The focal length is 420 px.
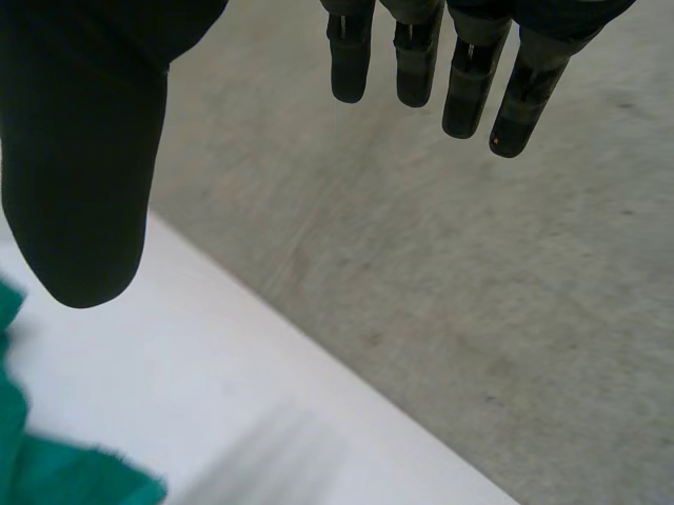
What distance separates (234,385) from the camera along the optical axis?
512 mm

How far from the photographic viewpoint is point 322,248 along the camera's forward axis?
724mm

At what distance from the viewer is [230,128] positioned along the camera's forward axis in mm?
771

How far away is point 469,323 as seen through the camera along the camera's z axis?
650mm

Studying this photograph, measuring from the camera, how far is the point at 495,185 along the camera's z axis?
626 millimetres

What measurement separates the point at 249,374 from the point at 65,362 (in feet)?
0.704

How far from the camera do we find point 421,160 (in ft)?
2.166

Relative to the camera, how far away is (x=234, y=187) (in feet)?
2.544

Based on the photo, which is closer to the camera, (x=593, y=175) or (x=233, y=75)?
(x=593, y=175)

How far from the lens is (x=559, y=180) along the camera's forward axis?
23.51 inches

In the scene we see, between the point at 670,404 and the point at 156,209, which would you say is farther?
the point at 156,209

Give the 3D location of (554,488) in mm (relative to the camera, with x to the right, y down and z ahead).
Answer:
(335, 364, 623)

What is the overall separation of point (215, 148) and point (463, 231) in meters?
0.477

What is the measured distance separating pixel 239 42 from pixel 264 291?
45.9 centimetres

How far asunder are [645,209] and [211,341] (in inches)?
24.46

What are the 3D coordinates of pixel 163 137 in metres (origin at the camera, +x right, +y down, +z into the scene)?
(-0.337, -0.223, 0.822)

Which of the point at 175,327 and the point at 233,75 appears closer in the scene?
the point at 175,327

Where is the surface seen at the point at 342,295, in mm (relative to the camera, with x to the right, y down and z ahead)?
(16, 79, 717)

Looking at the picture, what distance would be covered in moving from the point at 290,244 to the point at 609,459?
1.935 ft

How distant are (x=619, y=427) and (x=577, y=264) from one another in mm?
241

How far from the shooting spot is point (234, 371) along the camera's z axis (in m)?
0.535
